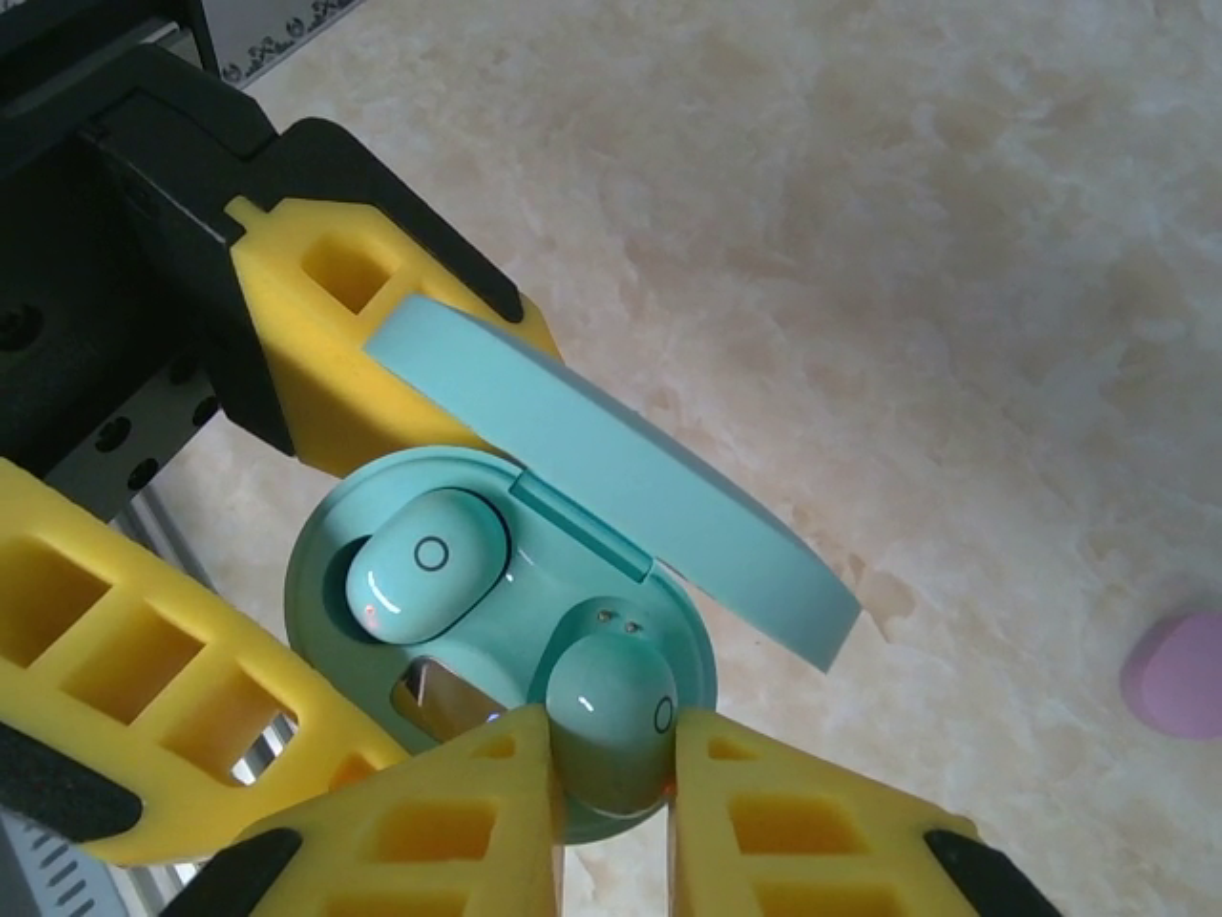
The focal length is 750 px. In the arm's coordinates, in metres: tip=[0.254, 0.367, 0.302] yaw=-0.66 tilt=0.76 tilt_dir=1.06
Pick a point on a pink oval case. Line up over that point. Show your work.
Pink oval case: pixel (1179, 673)
Spot straight below the gripper: (616, 750)
Offset right in the picture ≈ 0.211 m
Offset up in the picture ≈ 0.015 m
Picture right, in the arm's axes = (cos(yaw), sin(yaw)) = (cos(-0.66), sin(-0.66)) = (0.790, -0.613)
Picture up, in the arm's axes = (-sin(yaw), cos(yaw)) = (0.613, 0.790)
Move = offset right * picture right + offset up * picture up = 0.211 * (0.790, -0.613) + 0.015 * (0.613, 0.790) = (0.176, -0.117) m
Goal = tip + move = (0.254, 0.367) + (0.176, -0.117) = (0.430, 0.250) m
Distance to move = sqrt(0.176^2 + (-0.117)^2) = 0.211 m
Lined up to begin with (within 0.02 m)? 0.211 >= 0.02, so no
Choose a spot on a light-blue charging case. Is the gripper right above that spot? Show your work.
Light-blue charging case: pixel (487, 631)
Spot straight below the gripper: (616, 750)
Offset right in the picture ≈ -0.015 m
Offset up in the picture ≈ 0.015 m
Picture right, in the arm's axes = (cos(yaw), sin(yaw)) = (cos(-0.66), sin(-0.66)) = (0.790, -0.613)
Picture up, in the arm's axes = (-sin(yaw), cos(yaw)) = (0.613, 0.790)
Move = offset right * picture right + offset up * picture up = -0.015 * (0.790, -0.613) + 0.015 * (0.613, 0.790) = (-0.003, 0.021) m
Goal = tip + move = (0.254, 0.367) + (-0.003, 0.021) = (0.251, 0.388) m
Distance to move = sqrt((-0.003)^2 + 0.021^2) = 0.021 m
Lined up (within 0.02 m)? 0.021 >= 0.02, so no
